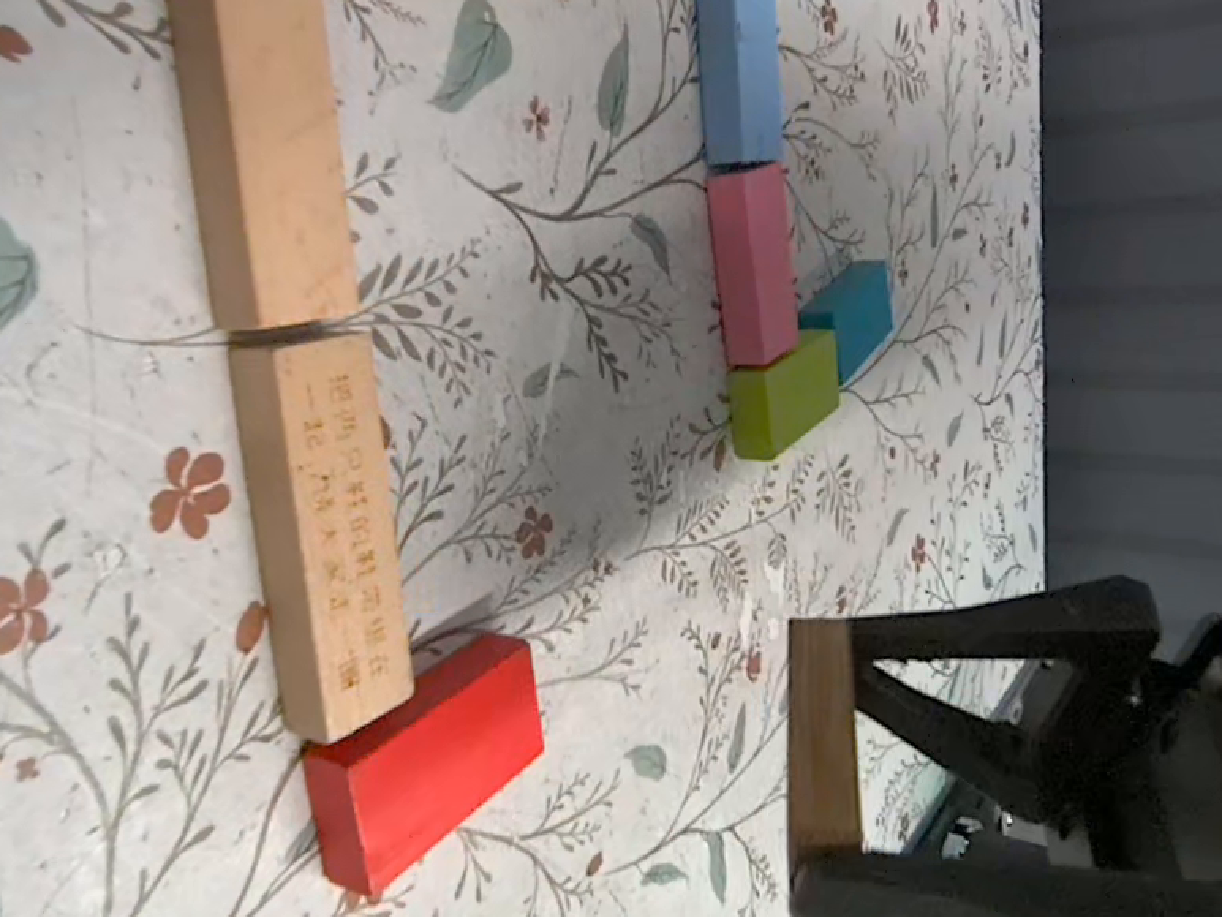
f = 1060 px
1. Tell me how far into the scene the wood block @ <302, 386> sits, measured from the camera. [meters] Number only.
0.201
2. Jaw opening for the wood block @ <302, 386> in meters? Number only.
0.028
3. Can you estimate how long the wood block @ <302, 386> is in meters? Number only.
0.074
